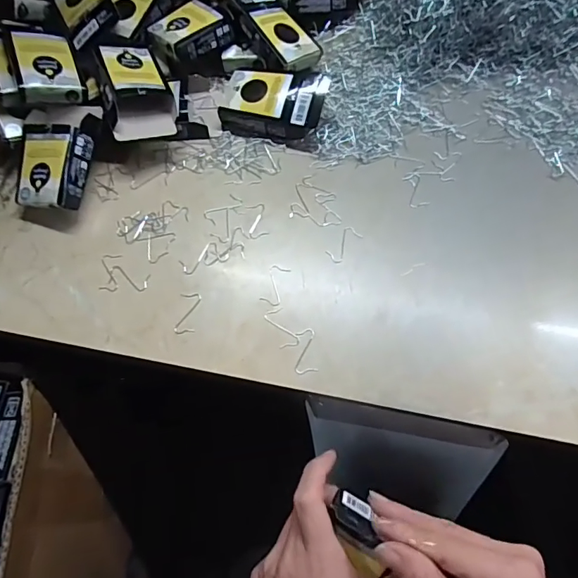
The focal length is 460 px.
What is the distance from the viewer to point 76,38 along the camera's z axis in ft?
1.408

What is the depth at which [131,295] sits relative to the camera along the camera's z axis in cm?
38.7

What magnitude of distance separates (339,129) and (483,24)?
174 mm

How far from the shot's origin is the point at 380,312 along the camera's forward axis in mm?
369

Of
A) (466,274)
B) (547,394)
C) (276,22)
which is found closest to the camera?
(547,394)

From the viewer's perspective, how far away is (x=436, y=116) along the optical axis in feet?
1.466

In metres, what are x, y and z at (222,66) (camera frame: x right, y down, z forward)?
(-0.067, -0.225, 0.470)

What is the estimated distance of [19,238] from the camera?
1.363 feet

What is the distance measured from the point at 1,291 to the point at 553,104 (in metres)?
0.534

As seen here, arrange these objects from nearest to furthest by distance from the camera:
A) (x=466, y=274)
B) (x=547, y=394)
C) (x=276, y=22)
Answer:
(x=547, y=394) → (x=466, y=274) → (x=276, y=22)

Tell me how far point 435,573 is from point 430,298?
194mm

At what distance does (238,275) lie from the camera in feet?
1.274

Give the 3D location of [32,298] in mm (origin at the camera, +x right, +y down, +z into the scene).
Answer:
(-214, 8, 390)

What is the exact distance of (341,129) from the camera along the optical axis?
44.2cm

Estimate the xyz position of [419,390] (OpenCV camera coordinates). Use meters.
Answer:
(0.097, 0.075, 0.341)

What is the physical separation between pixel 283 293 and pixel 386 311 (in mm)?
84

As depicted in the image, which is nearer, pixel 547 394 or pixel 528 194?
pixel 547 394

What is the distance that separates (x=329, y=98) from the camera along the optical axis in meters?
0.456

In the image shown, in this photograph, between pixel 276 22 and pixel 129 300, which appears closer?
pixel 129 300

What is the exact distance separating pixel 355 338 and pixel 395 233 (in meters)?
0.103

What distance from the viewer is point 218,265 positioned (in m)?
0.393

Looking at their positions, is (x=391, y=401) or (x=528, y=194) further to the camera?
(x=528, y=194)

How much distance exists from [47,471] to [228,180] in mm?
307
